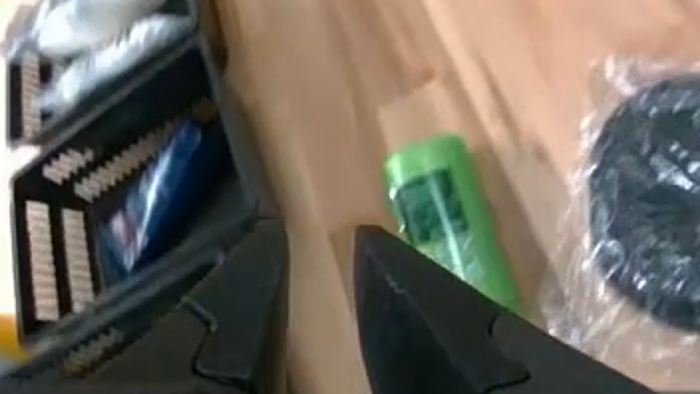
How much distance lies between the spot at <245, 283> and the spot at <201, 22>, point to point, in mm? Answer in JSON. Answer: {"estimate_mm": 283}
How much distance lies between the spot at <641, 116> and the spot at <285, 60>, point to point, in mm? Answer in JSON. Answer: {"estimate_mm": 186}
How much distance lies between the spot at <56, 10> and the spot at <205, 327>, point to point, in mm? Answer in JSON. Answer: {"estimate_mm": 339}
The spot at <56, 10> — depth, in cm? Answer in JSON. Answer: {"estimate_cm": 34.5}
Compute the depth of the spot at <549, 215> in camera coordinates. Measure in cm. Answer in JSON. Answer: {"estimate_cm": 27.6}
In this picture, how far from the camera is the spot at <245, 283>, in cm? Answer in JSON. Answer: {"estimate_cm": 7.9}
